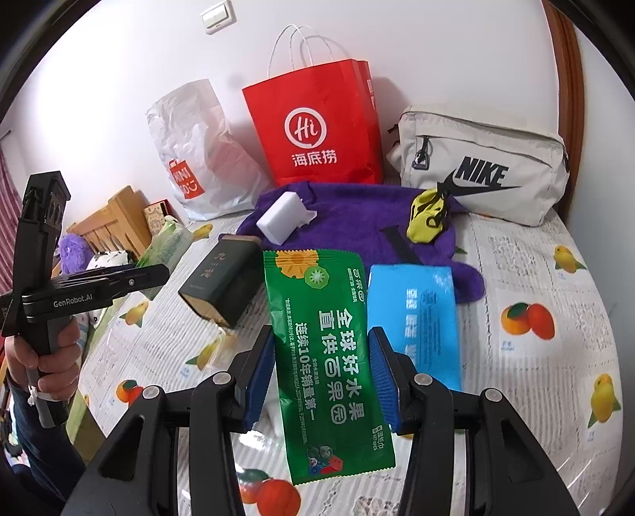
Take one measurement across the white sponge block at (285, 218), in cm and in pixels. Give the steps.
Actual size ≈ 5.7 cm
Endpoints: (272, 205), (295, 229)
Apparent size = √((295 − 272)² + (229 − 205)²) = 33 px
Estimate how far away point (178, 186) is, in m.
0.491
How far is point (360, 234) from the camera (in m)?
0.382
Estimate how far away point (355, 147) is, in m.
0.400
